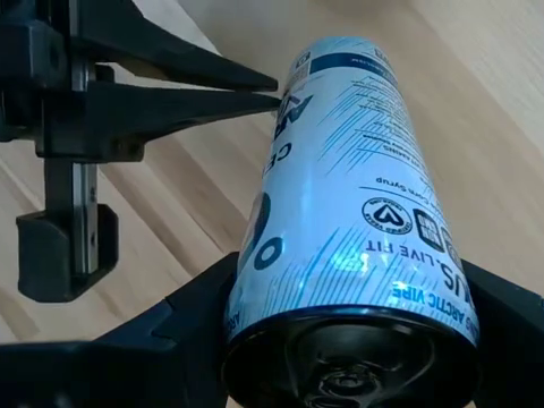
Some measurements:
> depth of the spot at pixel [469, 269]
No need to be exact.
9 cm
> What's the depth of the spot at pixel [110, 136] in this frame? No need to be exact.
15 cm
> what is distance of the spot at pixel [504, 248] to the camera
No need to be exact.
20 cm
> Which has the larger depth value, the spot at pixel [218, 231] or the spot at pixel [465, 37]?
the spot at pixel [218, 231]
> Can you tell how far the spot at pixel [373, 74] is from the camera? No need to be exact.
14 cm
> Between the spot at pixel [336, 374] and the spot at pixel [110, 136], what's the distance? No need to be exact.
12 cm
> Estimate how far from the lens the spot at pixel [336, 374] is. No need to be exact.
7 cm
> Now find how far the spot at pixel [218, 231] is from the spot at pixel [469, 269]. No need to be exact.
33 cm
